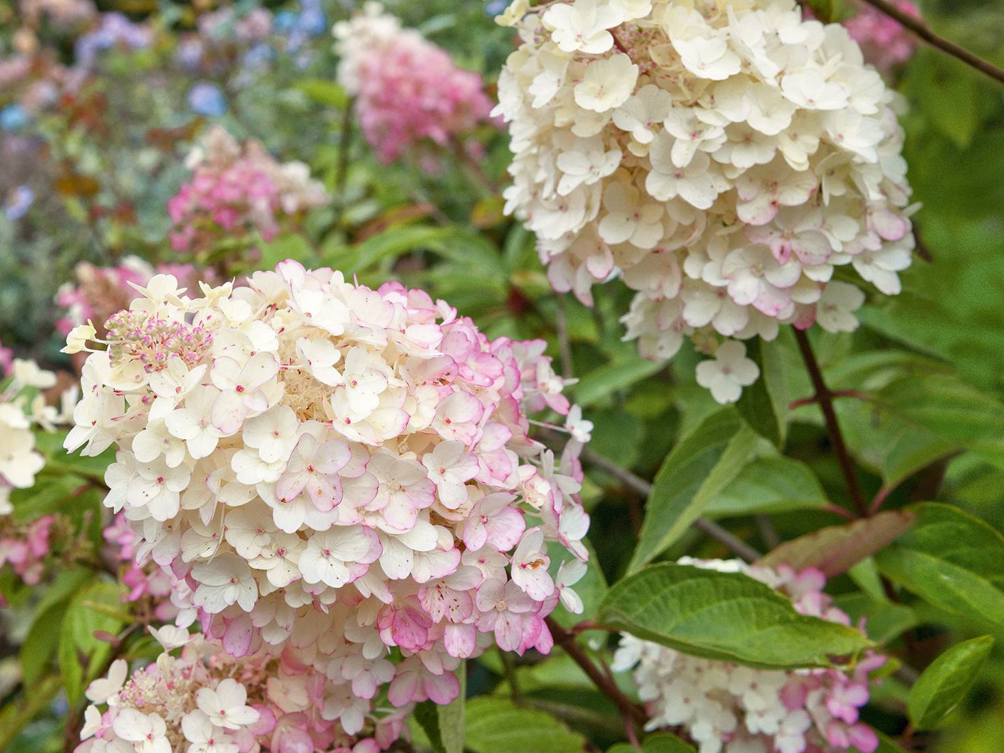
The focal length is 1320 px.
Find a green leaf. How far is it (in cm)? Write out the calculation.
Position in the image: (726, 617)
Opposite edges: (608, 593), (864, 647)
Apparent size = √((864 - 608)² + (647 - 593)²) = 262 px
Real size ≈ 8.4 cm
Depth = focal length · real size / apparent size = 1320 · 8.4 / 262 = 42.3 cm
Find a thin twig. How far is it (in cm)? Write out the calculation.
Position in the image: (833, 424)
Opposite edges: (793, 326), (864, 516)
Apparent size = √((864 - 793)² + (516 - 326)²) = 203 px
Real size ≈ 8.1 cm
Depth = focal length · real size / apparent size = 1320 · 8.1 / 203 = 52.7 cm
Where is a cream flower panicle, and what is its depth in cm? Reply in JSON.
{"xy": [693, 143], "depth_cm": 42.2}
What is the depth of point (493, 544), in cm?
38.4
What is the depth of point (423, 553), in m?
0.375
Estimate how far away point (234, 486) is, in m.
0.369
